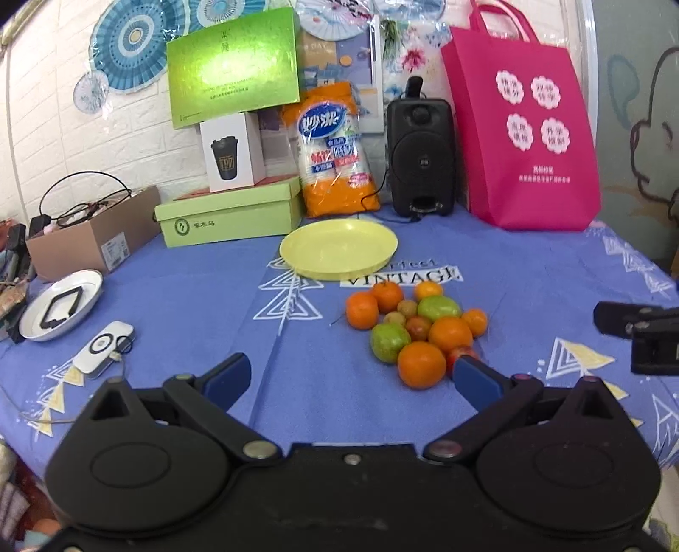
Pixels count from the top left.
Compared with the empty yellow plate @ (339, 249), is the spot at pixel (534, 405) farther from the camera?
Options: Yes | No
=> No
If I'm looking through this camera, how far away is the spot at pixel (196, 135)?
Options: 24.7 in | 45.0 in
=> 24.7 in
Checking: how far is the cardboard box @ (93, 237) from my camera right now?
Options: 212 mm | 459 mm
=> 459 mm
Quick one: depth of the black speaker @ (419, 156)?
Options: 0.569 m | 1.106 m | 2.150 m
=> 0.569 m
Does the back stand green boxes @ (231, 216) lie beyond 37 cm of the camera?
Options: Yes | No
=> Yes
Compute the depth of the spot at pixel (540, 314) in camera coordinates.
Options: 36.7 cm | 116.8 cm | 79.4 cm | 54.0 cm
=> 36.7 cm
